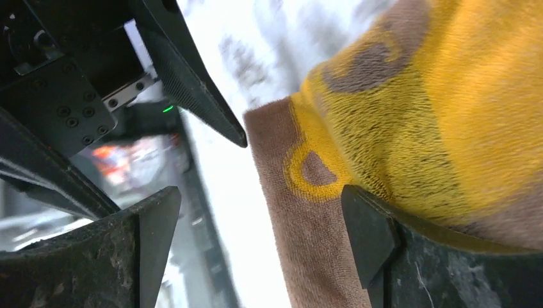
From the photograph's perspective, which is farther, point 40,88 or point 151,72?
point 151,72

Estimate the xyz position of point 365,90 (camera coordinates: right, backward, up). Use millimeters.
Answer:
(40, -120, 29)

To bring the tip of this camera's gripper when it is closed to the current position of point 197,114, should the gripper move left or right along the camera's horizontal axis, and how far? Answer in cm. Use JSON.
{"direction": "left", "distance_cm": 3.8}

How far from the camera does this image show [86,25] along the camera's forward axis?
0.14 metres

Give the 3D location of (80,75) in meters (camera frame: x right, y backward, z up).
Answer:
(-0.104, -0.147, 0.043)

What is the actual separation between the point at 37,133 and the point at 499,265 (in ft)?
0.61

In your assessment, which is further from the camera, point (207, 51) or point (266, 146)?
point (207, 51)

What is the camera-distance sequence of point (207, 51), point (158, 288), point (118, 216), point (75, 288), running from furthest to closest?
point (207, 51) > point (158, 288) > point (118, 216) > point (75, 288)

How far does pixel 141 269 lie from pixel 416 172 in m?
0.12

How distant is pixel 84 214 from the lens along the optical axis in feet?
0.40

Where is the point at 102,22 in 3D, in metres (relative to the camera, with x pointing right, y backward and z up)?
(-0.090, -0.144, 0.070)

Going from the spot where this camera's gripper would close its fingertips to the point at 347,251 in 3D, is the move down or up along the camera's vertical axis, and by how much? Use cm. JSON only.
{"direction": "down", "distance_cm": 3.5}

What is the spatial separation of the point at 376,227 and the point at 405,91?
0.06 metres

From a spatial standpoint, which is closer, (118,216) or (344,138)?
(118,216)

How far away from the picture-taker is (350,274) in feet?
0.50

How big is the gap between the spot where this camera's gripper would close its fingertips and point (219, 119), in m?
0.04

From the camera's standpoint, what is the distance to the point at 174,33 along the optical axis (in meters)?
0.14

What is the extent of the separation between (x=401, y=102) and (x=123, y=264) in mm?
121

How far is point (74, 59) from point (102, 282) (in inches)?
4.93

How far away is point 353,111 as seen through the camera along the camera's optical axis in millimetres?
125

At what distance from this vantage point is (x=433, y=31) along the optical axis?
10.3 cm

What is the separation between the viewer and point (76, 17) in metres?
0.14

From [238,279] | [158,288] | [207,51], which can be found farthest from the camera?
[238,279]

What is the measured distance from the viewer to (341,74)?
0.416 feet

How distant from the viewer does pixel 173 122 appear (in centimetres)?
47.3

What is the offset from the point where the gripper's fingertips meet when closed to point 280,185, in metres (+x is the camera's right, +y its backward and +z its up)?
(0.011, -0.018, 0.001)

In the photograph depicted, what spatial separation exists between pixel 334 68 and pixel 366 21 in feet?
0.11
